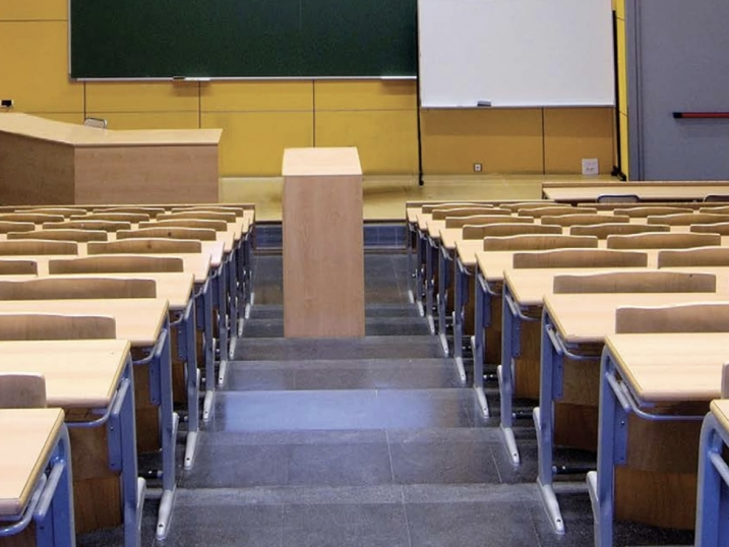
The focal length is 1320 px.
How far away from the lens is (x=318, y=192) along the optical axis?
787 centimetres

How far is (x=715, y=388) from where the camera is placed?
3.21 m

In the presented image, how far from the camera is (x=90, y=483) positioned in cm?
390

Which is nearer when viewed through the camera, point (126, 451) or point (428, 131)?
point (126, 451)

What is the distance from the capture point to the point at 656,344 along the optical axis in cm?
363

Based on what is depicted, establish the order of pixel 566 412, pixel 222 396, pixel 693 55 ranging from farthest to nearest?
pixel 693 55
pixel 222 396
pixel 566 412

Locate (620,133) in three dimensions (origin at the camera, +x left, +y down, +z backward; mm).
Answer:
(-2645, -1444, -13689)

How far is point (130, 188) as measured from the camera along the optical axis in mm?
11606

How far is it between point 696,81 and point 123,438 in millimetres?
9799

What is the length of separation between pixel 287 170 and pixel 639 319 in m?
4.42

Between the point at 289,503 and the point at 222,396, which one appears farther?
the point at 222,396

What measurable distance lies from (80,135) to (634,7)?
17.5ft

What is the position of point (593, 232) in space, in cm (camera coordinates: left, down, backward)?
(-126, -23, -732)

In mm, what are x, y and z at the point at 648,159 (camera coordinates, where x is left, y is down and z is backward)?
(-2706, -1092, -12659)

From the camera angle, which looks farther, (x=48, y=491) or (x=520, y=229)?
(x=520, y=229)

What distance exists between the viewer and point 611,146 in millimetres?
14558

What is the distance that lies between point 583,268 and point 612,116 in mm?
9307

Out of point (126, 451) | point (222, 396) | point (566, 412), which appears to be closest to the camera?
point (126, 451)

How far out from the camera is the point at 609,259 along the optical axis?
5.59 meters

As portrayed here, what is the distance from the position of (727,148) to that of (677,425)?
9.45 metres

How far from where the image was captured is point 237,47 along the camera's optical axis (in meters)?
14.3

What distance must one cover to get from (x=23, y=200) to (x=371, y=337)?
5.15 meters

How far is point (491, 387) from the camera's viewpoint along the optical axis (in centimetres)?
641
